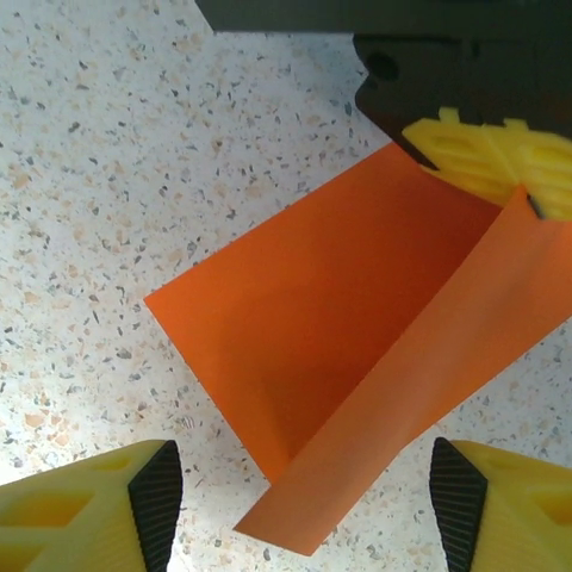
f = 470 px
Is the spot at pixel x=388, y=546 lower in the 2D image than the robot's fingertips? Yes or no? Yes
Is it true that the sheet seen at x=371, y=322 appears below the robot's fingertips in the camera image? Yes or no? No
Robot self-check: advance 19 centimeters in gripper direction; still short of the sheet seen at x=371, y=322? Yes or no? No
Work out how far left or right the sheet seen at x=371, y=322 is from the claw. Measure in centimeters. 2.4 right
